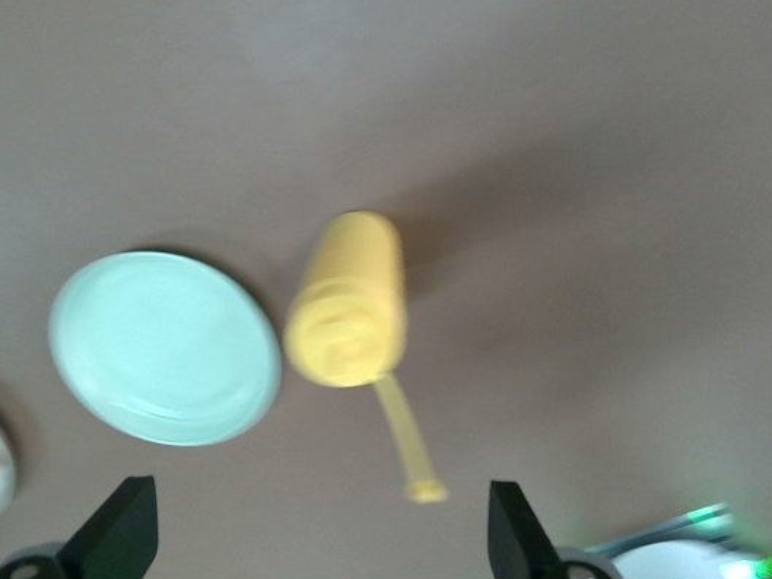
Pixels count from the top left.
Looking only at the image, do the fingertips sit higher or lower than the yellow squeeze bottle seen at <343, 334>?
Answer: Lower
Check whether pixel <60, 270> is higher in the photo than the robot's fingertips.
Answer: Yes
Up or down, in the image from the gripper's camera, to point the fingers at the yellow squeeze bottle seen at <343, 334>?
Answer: up
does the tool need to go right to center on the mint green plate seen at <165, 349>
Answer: No
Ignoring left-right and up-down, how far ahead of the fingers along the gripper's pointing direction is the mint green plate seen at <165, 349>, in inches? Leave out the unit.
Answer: 14.0
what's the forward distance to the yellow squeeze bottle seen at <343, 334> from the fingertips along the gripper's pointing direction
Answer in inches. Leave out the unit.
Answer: 6.2
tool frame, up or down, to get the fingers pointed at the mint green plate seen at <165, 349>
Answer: down
